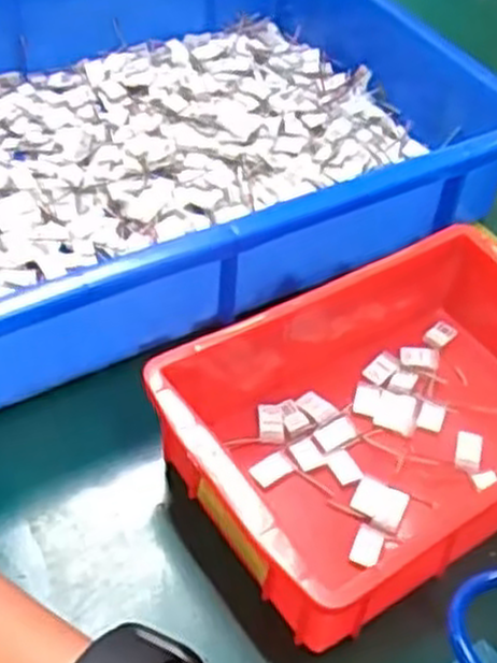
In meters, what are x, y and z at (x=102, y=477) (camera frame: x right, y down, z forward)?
(-0.068, 0.069, 0.408)

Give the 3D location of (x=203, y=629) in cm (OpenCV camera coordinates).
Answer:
(-1.8, 12.4, 35.8)

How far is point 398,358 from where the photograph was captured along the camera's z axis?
44.7cm

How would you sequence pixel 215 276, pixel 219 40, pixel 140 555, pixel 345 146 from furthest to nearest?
pixel 219 40, pixel 345 146, pixel 215 276, pixel 140 555

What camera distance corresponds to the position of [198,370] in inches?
16.10

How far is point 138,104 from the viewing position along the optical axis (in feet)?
1.89

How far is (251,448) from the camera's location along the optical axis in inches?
16.01

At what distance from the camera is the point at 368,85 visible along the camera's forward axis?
60.3 centimetres

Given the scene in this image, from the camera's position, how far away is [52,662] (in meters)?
0.27

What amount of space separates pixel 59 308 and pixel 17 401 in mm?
68

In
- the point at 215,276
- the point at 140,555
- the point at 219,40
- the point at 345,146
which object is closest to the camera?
the point at 140,555

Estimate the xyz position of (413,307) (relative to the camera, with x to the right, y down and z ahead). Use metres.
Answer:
(0.089, -0.013, 0.460)

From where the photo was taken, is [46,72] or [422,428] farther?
[46,72]

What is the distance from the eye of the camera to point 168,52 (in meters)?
0.61

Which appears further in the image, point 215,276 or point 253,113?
point 253,113

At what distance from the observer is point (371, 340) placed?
455 mm

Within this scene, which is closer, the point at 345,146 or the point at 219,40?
the point at 345,146

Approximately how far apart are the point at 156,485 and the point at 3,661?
0.445 ft

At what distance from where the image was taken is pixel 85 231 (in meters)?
0.49

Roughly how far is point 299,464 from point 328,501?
0.03 metres

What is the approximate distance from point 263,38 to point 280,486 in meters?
0.40

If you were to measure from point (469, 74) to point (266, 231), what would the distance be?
0.632 feet

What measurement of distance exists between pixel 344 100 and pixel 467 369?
0.23 metres
